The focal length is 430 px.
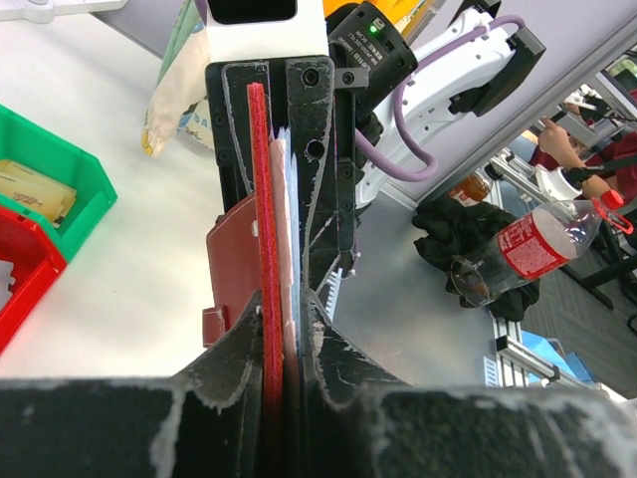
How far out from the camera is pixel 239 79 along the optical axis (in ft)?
0.63

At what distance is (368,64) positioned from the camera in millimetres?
270

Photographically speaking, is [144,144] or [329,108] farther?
[144,144]

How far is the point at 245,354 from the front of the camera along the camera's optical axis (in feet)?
0.28

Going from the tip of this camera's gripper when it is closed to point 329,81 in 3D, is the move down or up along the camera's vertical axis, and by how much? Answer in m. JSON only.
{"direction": "up", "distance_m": 0.089}

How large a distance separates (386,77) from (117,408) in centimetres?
27.8

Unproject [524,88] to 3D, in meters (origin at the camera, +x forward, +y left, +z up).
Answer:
(0.799, -0.369, 0.273)

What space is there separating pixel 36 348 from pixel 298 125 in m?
0.41

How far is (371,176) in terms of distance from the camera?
57.8cm

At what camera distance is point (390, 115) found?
380 mm

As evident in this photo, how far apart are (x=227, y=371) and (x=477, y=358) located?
33.34 inches

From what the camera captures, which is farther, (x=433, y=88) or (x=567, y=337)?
(x=567, y=337)

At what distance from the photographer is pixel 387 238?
884 millimetres

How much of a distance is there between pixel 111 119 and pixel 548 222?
2.436 feet

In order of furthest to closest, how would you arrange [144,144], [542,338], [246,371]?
[542,338] → [144,144] → [246,371]

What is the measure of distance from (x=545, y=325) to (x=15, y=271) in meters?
3.01

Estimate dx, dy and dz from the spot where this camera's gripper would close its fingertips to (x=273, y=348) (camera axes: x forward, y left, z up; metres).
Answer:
(-0.057, -0.002, -0.004)

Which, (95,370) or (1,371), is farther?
(95,370)

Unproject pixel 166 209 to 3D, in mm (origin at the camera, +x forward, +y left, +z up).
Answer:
(619, 224, 43)

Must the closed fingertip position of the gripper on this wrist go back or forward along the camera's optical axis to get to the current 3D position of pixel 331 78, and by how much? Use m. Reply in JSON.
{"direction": "forward", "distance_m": 0.043}

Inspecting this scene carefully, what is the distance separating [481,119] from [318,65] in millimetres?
755

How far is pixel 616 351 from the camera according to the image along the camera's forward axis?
3184 millimetres

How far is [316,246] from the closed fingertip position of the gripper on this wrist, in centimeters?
7.6

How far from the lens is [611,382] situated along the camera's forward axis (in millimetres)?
2884

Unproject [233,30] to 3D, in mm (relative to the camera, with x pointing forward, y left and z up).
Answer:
(200, 40, 98)

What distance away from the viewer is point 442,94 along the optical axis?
0.41 meters

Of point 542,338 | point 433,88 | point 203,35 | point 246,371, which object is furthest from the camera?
point 542,338
